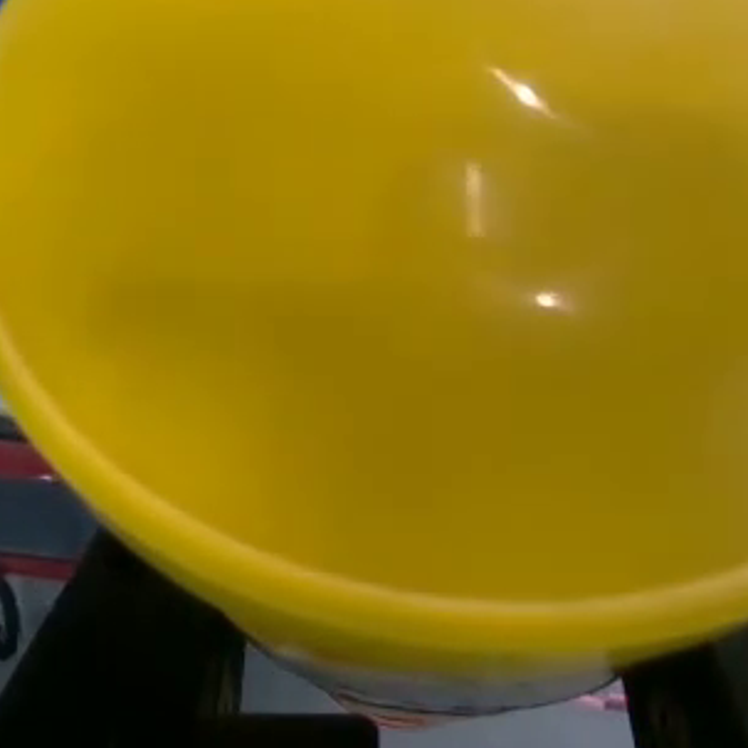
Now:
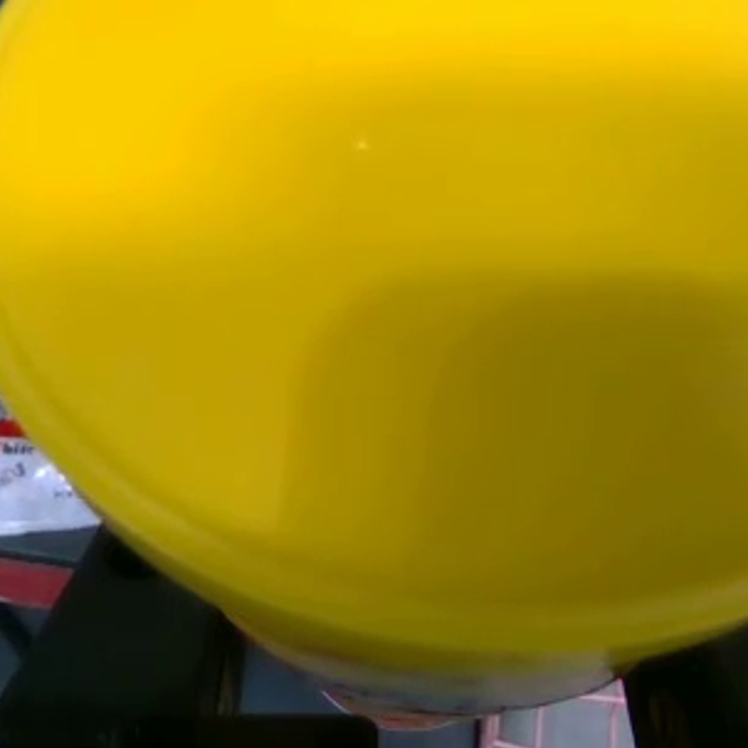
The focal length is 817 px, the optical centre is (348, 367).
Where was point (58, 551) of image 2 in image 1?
out of view
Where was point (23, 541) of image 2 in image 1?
out of view
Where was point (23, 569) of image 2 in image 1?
out of view
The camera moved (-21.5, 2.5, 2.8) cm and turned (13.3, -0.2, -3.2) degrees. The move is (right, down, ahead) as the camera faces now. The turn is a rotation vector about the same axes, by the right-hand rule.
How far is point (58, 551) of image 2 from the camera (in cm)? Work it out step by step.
In image 1: out of view, so can't triangulate
Estimated depth ≈ 65.2 cm
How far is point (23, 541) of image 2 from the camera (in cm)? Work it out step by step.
In image 1: out of view, so can't triangulate
Estimated depth ≈ 65.1 cm
